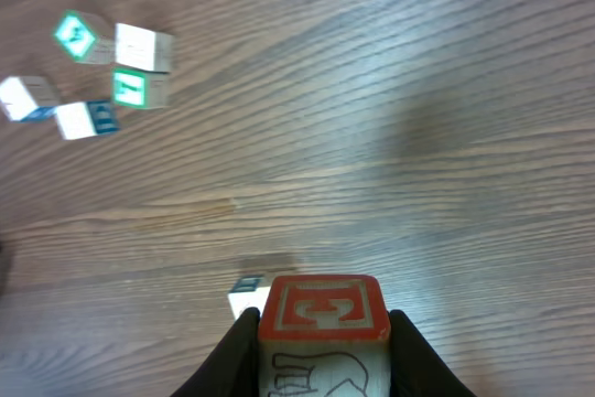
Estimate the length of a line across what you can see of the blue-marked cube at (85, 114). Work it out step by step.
Physical span: about 2.9 cm
Edge pixels: (84, 102), (89, 136)
Apparent span = sqrt((89 - 84)^2 + (136 - 102)^2) = 34 px
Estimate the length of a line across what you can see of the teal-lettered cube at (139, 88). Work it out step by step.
Physical span: about 2.9 cm
Edge pixels: (137, 107), (142, 72)
Apparent span = sqrt((142 - 137)^2 + (107 - 72)^2) = 35 px
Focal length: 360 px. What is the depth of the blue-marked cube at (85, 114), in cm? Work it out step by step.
Distance from the camera = focal length * physical span / apparent span = 360 * 2.9 / 34 = 30.7 cm
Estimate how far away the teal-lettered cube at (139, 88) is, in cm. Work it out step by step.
Distance from the camera = focal length * physical span / apparent span = 360 * 2.9 / 35 = 29.8 cm
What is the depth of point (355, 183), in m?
0.318
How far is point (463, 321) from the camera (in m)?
0.341
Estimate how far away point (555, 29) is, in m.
0.256
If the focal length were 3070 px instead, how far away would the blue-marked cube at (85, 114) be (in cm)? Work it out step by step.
Distance from the camera = focal length * physical span / apparent span = 3070 * 2.9 / 34 = 261.9 cm
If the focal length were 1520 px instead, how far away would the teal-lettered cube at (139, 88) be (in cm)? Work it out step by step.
Distance from the camera = focal length * physical span / apparent span = 1520 * 2.9 / 35 = 125.9 cm
